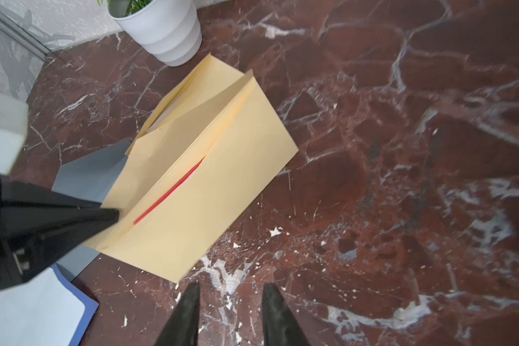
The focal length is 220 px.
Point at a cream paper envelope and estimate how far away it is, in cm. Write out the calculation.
Location: (221, 133)
Opposite edges: (111, 255), (262, 90)
Apparent span = √((262 − 111)² + (255 − 90)²) = 224 px
True span ≈ 21.1 cm
Depth = focal length × true span ÷ apparent span = 220 × 21.1 ÷ 224 = 20.7 cm
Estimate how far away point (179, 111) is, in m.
0.374
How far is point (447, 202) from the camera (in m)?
0.213
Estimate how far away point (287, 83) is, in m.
0.321
